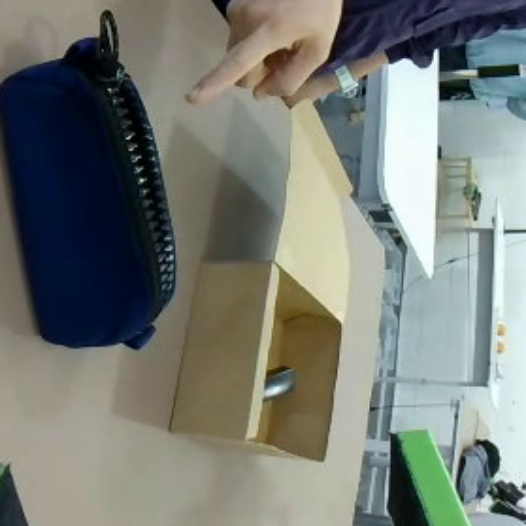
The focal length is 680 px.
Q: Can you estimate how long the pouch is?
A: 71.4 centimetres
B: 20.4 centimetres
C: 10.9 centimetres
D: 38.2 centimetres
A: B
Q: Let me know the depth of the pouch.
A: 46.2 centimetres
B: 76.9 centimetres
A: A
